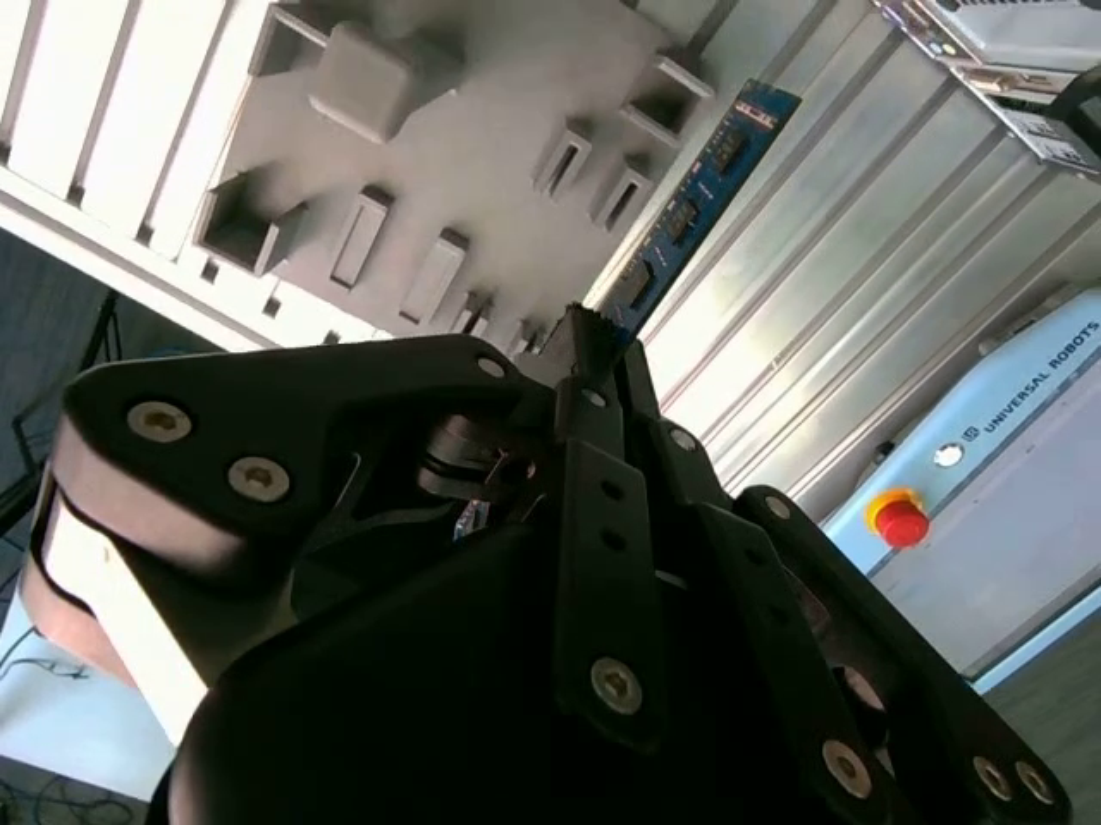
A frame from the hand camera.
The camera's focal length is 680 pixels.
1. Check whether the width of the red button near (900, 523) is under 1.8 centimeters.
no
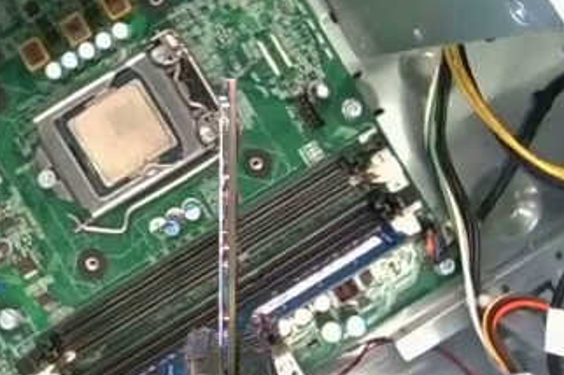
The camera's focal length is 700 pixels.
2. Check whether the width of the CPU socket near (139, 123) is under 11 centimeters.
yes
